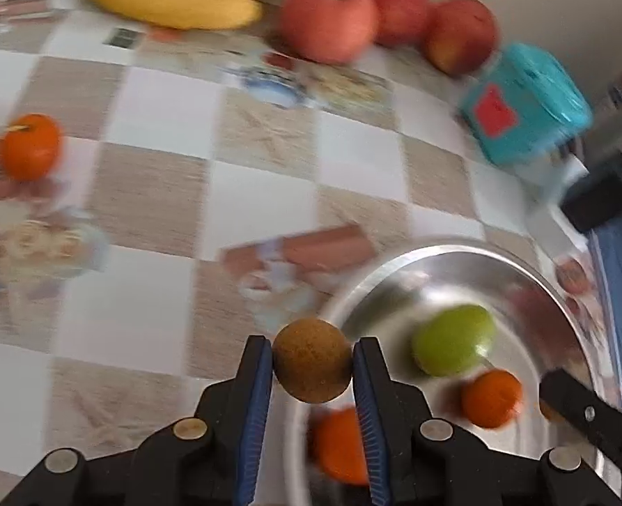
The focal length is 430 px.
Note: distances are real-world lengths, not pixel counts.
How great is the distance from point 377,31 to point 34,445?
1.226ft

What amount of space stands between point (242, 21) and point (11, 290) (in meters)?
0.230

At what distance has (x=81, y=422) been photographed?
16.4 cm

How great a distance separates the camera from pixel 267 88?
0.273m

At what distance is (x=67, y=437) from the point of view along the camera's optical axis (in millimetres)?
158

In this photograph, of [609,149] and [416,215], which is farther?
[609,149]

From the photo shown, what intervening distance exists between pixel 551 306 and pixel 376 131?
17.5 centimetres

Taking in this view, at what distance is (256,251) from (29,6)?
10.33 inches

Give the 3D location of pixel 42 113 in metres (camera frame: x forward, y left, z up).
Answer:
(0.208, 0.160, 0.081)

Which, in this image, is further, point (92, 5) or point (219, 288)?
point (92, 5)

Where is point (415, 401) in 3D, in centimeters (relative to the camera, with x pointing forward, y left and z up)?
(9.7, -2.5, -3.6)

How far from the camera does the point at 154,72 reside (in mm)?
245

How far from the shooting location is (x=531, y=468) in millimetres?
72

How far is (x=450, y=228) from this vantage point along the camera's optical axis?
28.6 cm

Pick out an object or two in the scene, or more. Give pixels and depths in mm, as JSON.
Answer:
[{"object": "brown round fruit", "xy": [312, 359], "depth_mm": 121}, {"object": "metal tray", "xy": [530, 281], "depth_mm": 257}, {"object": "lone orange", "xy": [30, 147], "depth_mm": 174}, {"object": "table", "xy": [154, 198], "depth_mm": 217}, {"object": "metal bowl", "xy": [439, 254], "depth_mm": 234}]

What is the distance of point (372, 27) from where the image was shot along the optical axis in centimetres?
28.0

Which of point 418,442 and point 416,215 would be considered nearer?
point 418,442

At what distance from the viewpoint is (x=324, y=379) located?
0.122m
